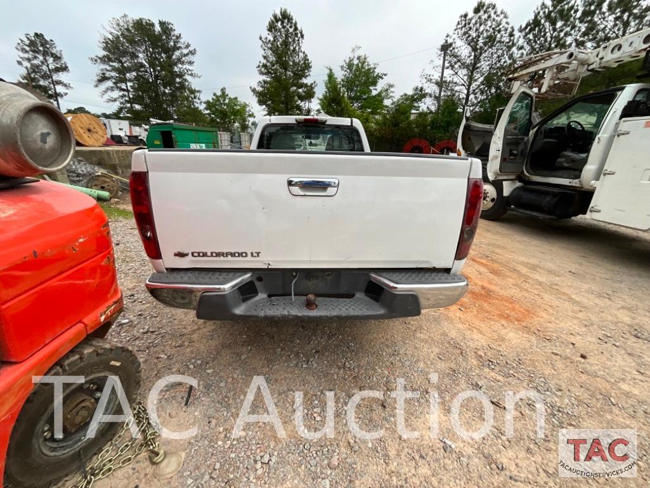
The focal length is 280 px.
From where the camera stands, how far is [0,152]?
3.66 feet

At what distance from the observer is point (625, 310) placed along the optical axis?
10.4 feet

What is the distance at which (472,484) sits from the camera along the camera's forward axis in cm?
150

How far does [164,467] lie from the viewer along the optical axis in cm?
153

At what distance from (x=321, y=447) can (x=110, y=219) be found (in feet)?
20.7

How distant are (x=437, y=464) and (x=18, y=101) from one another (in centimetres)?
265

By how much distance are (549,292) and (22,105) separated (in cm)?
483

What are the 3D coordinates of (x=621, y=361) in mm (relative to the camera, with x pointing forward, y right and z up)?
(2420, 2559, -1014)

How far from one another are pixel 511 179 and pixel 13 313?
7681mm

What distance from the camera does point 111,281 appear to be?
1.59 m

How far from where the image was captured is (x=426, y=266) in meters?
2.03

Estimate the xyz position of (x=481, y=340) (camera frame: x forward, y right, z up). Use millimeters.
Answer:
(2615, 1457, -900)

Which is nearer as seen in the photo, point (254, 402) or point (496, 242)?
point (254, 402)

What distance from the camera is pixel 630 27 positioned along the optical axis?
1822 centimetres

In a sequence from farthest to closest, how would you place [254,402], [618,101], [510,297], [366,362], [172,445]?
[618,101] → [510,297] → [366,362] → [254,402] → [172,445]

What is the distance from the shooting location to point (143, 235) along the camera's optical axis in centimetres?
180

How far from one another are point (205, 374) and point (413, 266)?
5.84 feet

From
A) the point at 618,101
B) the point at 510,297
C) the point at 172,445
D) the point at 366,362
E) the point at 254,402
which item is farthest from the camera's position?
the point at 618,101

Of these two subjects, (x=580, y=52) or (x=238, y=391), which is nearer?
(x=238, y=391)

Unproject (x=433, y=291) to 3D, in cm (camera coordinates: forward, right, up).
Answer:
(189, 73, -32)

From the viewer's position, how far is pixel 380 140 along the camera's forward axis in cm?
2173

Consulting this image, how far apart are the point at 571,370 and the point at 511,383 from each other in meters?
0.61
